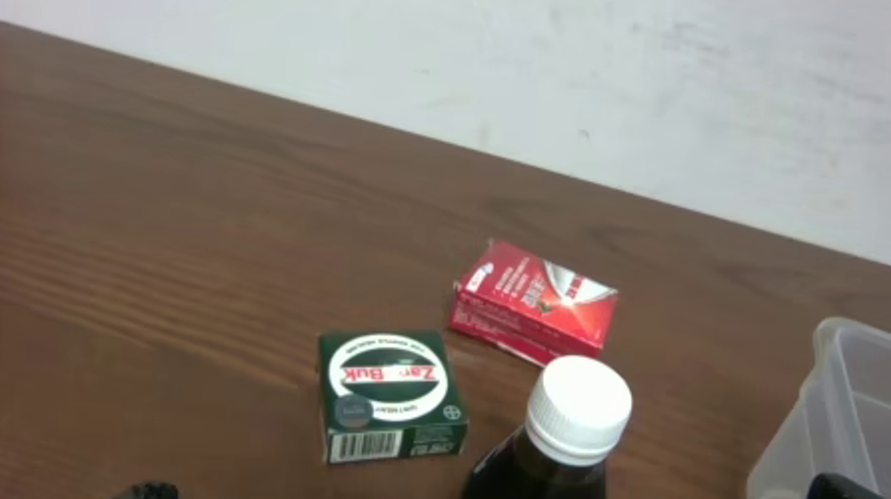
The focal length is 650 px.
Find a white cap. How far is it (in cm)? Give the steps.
Pixel: (582, 400)
Endpoints: (553, 459), (601, 363)
Span in pixels = sqrt((601 - 553)^2 + (459 - 363)^2) = 107 px
Physical span: about 3.4 cm
Distance = focal length * physical span / span in pixels = 650 * 3.4 / 107 = 20.7 cm
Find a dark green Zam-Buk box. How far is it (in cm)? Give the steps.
Pixel: (396, 418)
Endpoints: (325, 398), (456, 391)
Span in pixels = sqrt((456 - 325)^2 + (398 - 391)^2) = 131 px
Physical span: about 6.0 cm
Distance = focal length * physical span / span in pixels = 650 * 6.0 / 131 = 29.8 cm
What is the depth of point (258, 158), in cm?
50.2
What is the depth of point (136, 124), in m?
0.503
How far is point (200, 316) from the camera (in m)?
0.347
